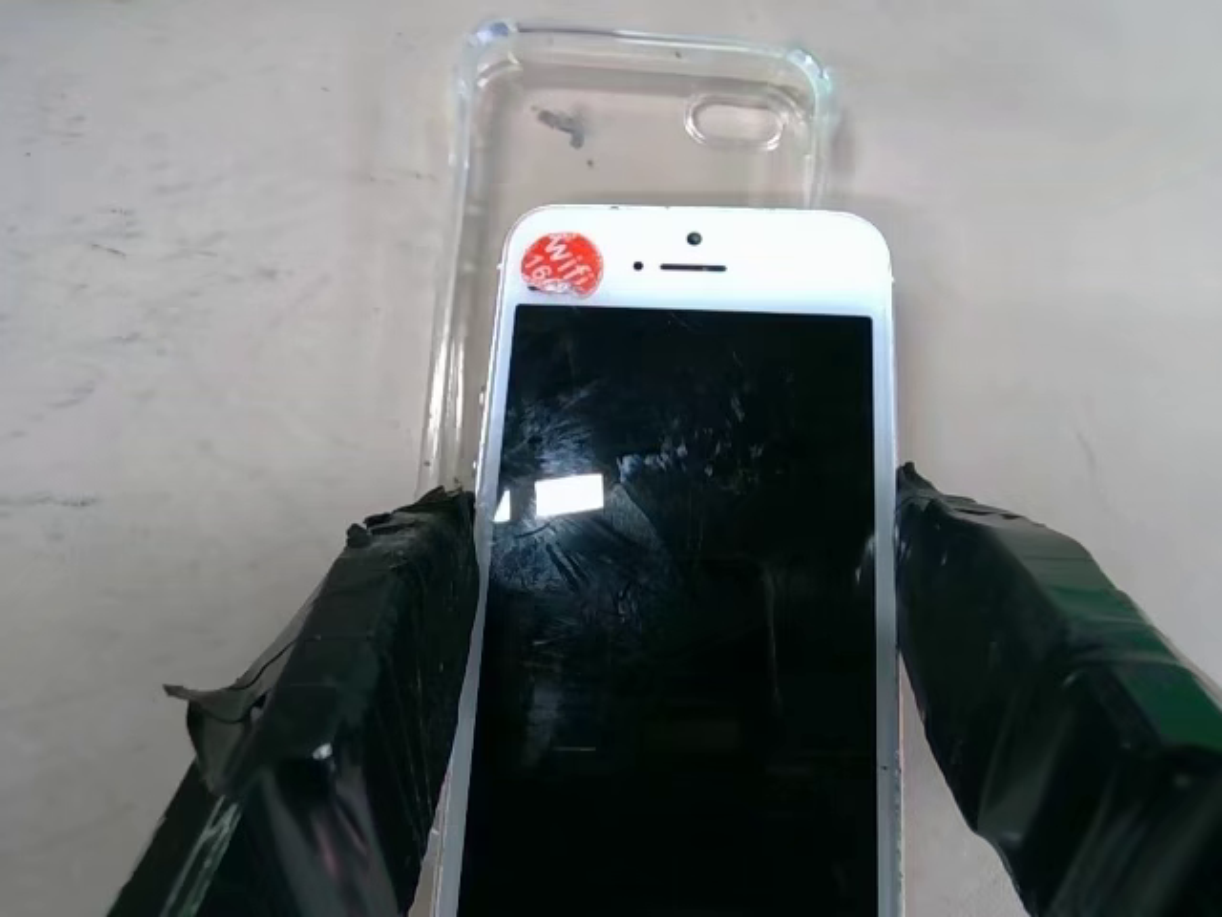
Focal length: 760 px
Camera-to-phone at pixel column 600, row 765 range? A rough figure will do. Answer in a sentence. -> The phone at pixel column 600, row 765 has a depth from the camera of 9 cm.
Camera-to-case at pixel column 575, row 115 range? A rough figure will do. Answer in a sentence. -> The case at pixel column 575, row 115 has a depth from the camera of 11 cm.
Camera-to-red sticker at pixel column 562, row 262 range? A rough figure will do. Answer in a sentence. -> The red sticker at pixel column 562, row 262 has a depth from the camera of 10 cm.
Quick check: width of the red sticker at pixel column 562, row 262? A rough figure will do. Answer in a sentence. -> The span of the red sticker at pixel column 562, row 262 from edge to edge is 1 cm.
